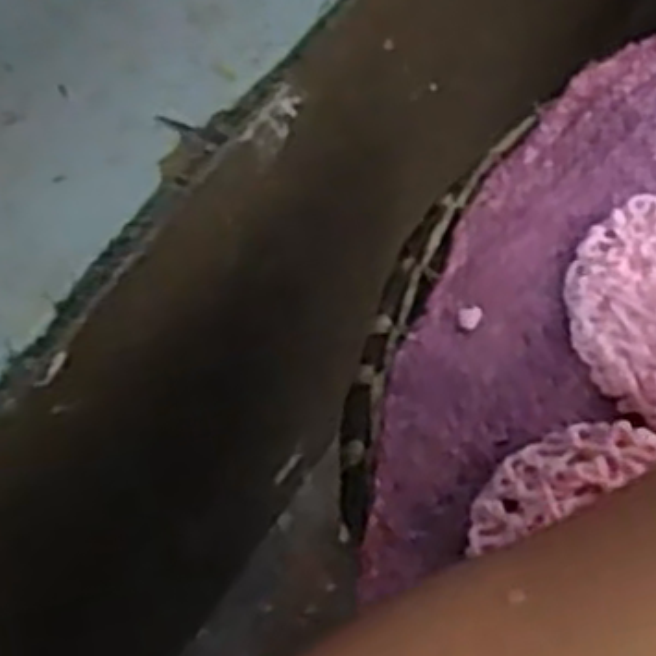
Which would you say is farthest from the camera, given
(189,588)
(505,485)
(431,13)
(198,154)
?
(189,588)

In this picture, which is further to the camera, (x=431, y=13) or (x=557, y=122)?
(x=431, y=13)

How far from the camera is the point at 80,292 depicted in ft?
1.155

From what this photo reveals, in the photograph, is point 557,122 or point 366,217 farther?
point 366,217

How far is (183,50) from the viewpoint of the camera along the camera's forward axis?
1.302 feet

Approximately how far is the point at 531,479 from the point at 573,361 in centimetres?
4.4

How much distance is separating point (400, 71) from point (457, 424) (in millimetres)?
160

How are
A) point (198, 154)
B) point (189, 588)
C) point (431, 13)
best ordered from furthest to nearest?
1. point (189, 588)
2. point (431, 13)
3. point (198, 154)

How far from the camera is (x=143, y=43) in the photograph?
0.400m

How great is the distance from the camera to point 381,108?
0.464m

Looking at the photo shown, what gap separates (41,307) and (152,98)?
78mm

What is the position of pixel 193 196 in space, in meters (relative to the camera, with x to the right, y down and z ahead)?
(-0.038, -0.038, 0.370)

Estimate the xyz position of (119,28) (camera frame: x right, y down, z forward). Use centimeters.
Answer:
(-6.5, -9.4, 40.4)

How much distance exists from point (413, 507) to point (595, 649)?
0.107 m

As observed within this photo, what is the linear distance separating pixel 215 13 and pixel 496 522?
18.2cm

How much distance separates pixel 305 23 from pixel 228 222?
6.6 centimetres

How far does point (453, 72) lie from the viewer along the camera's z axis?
20.02 inches

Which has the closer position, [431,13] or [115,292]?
[115,292]

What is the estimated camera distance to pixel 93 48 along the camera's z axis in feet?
1.316

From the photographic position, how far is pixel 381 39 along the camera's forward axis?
0.436 m

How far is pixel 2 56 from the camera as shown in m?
0.402

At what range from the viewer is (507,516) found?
0.334 metres

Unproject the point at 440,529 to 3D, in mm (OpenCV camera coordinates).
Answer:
(29, 52, 337)
